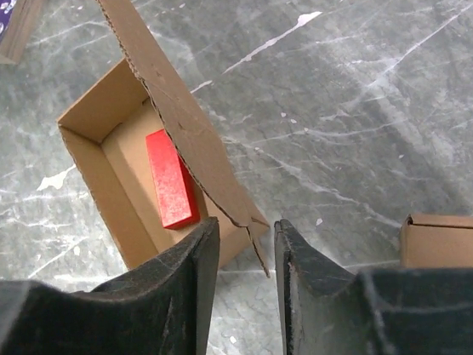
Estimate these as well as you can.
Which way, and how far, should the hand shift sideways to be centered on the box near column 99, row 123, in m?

0.147 meters to the left.

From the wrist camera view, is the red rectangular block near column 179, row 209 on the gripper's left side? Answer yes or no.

Yes.

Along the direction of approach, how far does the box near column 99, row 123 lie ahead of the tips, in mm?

158 millimeters.

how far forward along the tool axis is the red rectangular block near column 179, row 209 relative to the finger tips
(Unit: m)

0.072 meters.

